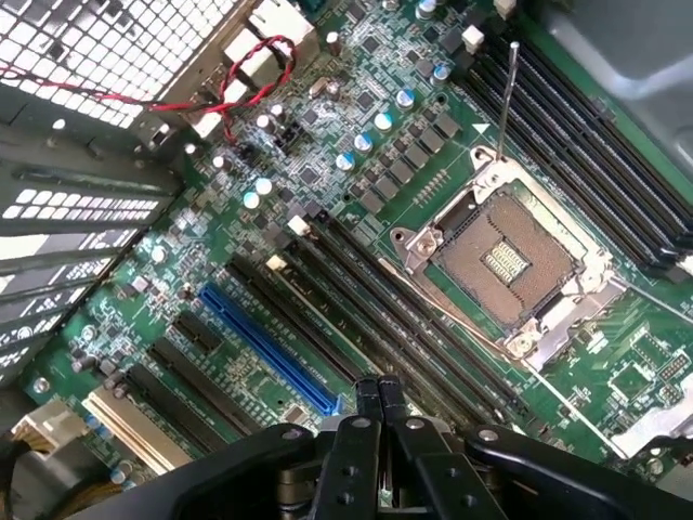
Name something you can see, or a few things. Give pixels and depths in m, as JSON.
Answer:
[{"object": "empty processor socket", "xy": [504, 255], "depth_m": 0.212}]

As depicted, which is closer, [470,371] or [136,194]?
[136,194]

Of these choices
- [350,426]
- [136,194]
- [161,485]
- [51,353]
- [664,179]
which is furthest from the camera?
[51,353]

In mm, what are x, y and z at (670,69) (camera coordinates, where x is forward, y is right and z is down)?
(169, 130, -78)

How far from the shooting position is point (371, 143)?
0.204m

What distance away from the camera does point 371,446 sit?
96 millimetres

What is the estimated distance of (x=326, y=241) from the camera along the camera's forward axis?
21.1 centimetres

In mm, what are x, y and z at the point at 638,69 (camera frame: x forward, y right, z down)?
(182, 126, -84)

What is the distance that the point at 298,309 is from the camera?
0.717 ft

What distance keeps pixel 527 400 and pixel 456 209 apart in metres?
0.106

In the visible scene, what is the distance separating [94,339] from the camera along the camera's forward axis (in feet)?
0.745

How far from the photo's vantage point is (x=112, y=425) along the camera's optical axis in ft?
0.707

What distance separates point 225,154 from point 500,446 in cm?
18.0

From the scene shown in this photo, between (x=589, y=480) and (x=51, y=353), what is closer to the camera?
(x=589, y=480)

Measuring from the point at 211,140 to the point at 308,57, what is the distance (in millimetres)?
61

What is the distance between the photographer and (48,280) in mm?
179

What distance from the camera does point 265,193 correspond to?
0.681 ft

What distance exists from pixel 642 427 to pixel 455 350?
3.21 inches
